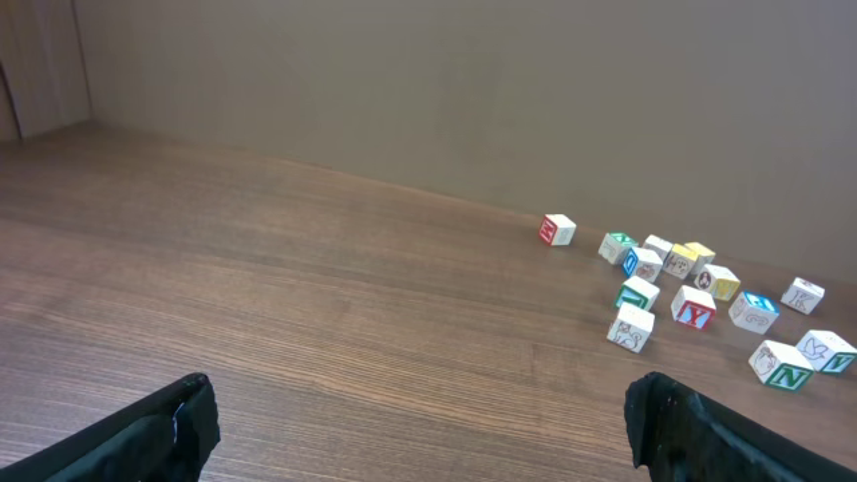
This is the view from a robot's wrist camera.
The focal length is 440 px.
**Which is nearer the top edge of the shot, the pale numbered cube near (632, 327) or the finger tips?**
The pale numbered cube near (632, 327).

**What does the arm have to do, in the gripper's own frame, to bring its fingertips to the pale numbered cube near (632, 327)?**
18.4 cm to the right; 16.9 cm down; 24.7 cm forward.

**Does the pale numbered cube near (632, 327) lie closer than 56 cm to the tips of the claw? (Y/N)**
Y.

